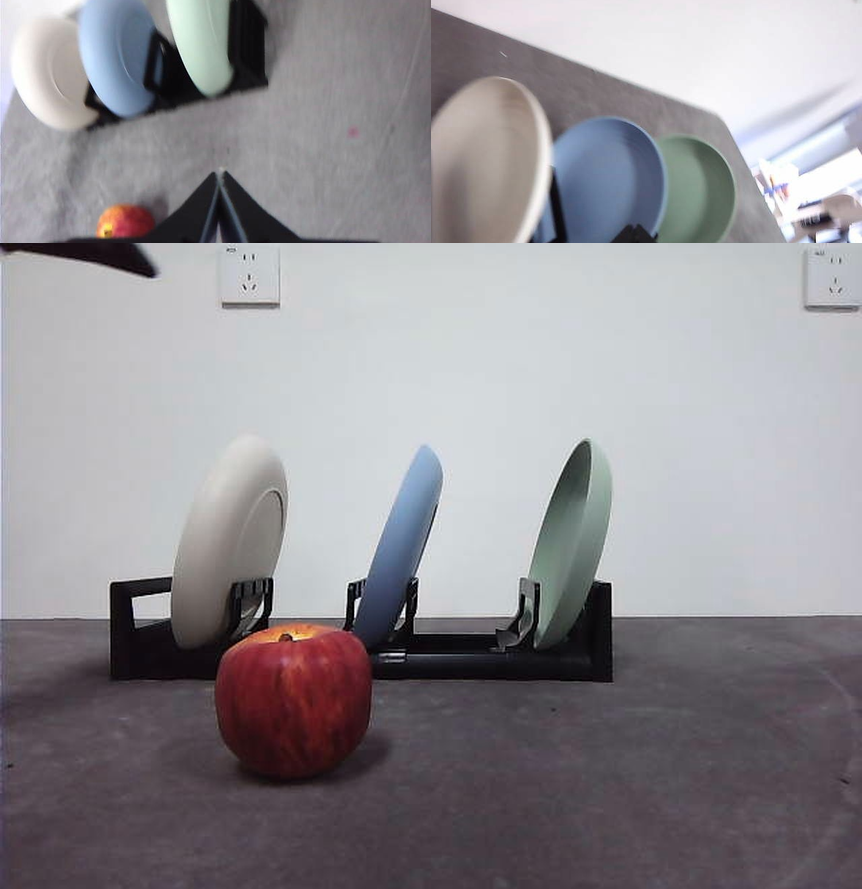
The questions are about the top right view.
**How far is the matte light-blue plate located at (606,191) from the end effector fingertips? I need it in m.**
About 0.292 m straight-line.

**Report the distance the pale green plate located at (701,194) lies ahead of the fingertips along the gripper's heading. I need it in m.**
It's 0.334 m.

